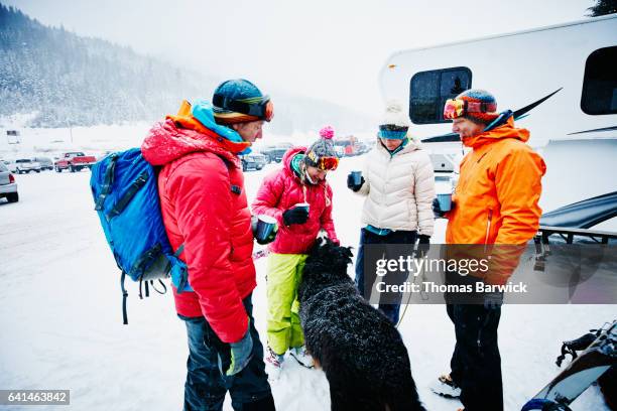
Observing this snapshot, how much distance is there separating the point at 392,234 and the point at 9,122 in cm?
7563

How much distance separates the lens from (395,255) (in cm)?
284

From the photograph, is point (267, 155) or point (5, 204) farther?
point (267, 155)

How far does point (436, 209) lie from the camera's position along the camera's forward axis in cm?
223

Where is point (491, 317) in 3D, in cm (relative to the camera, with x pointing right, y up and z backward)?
(117, -72, -181)

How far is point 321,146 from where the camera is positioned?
7.56 feet

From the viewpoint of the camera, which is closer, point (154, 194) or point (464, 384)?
point (154, 194)

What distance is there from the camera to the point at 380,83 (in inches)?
218

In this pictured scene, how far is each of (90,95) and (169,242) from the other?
8551 centimetres

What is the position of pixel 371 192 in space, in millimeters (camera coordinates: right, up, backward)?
(633, 127, -2842)

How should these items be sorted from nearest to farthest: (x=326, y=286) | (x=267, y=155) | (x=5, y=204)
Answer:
(x=326, y=286) < (x=5, y=204) < (x=267, y=155)

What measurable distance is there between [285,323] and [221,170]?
1.75 metres

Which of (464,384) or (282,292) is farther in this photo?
(282,292)

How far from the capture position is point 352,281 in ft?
7.79

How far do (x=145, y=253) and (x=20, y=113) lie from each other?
80499 mm

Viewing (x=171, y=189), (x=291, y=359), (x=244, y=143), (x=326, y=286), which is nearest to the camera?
(x=171, y=189)

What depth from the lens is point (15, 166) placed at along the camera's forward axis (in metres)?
21.3

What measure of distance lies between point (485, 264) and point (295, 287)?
1.48m

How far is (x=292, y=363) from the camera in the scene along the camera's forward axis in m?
2.66

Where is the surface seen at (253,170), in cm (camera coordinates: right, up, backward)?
(-348, 221, -1794)

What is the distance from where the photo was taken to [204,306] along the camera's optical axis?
130 centimetres

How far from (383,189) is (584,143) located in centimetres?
377

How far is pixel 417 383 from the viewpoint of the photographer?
8.13 ft
